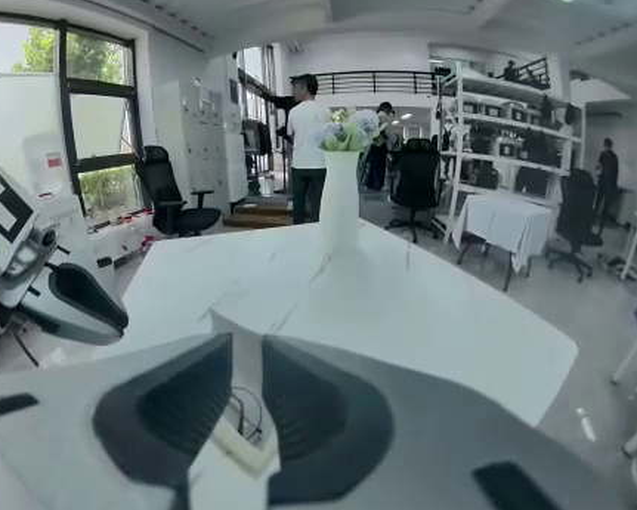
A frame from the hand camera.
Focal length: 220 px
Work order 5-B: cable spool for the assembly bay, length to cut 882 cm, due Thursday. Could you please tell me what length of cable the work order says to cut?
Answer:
882 cm
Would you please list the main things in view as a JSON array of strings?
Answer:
["gripper", "table", "vase", "flowers", "office chairs", "people", "shelving unit", "lockers", "window", "railing"]
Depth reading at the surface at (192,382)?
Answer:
6.4 cm.
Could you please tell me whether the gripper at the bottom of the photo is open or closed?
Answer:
It is open.
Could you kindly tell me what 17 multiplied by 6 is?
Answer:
102
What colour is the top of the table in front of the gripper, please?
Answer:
White
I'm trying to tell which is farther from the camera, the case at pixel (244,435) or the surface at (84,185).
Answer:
The surface at (84,185) is deeper.
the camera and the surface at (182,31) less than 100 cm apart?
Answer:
no
